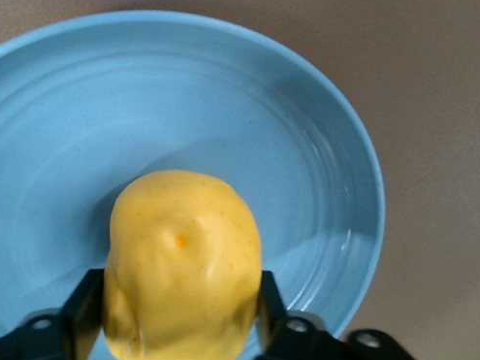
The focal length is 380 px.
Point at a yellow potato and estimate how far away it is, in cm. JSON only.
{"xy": [183, 265], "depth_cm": 12.4}
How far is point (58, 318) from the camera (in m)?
0.117
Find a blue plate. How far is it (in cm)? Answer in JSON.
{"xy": [16, 156], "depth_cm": 14.0}
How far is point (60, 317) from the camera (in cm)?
11.8
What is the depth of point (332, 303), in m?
0.181
